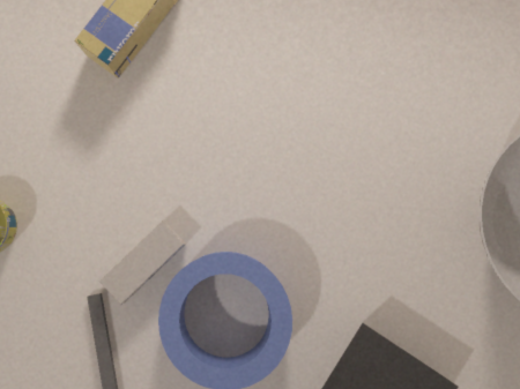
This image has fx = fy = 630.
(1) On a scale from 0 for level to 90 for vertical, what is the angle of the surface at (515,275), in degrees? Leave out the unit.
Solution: 58
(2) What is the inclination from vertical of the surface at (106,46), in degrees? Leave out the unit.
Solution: 90
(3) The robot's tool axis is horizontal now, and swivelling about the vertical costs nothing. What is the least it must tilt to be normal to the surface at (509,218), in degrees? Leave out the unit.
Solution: 90
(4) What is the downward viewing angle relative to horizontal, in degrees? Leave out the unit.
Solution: 86
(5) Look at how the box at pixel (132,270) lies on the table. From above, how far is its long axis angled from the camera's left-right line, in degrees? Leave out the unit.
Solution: 44
